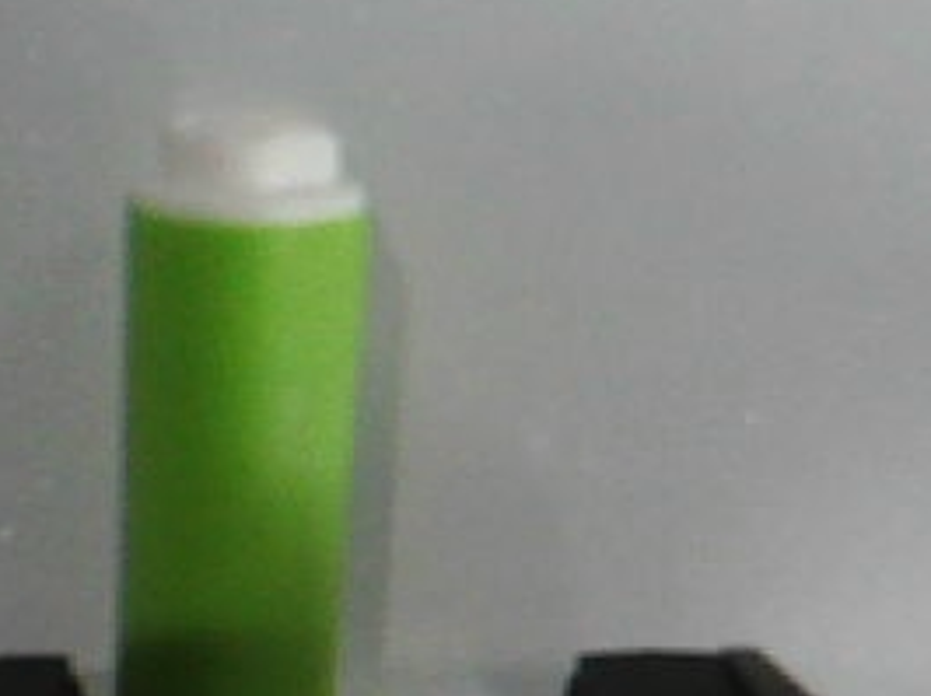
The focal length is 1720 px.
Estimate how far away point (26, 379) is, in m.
0.120
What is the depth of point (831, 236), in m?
0.120
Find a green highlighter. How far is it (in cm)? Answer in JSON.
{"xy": [246, 243], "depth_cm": 9.8}
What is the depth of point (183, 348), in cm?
10.1
